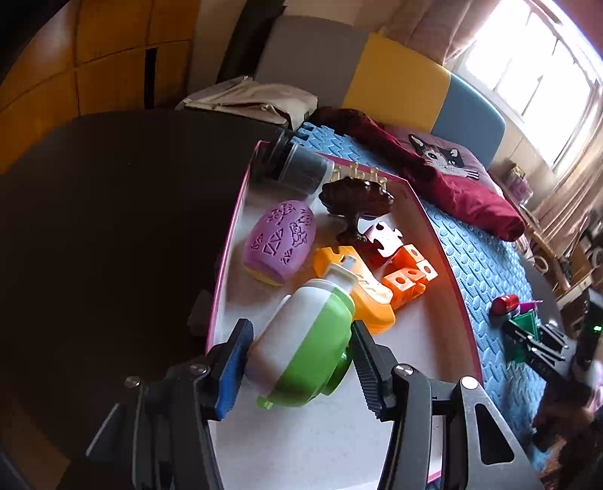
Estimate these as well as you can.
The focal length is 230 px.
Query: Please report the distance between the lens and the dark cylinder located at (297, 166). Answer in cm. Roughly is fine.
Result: 19 cm.
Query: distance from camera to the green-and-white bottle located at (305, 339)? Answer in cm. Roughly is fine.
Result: 9 cm.
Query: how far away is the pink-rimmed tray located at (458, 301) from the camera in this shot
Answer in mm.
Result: 166 mm.
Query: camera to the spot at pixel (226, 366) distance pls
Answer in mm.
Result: 76 mm.
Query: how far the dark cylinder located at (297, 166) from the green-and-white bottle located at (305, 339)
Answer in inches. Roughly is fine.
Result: 6 in.
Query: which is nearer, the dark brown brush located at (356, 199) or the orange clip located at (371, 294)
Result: The orange clip.
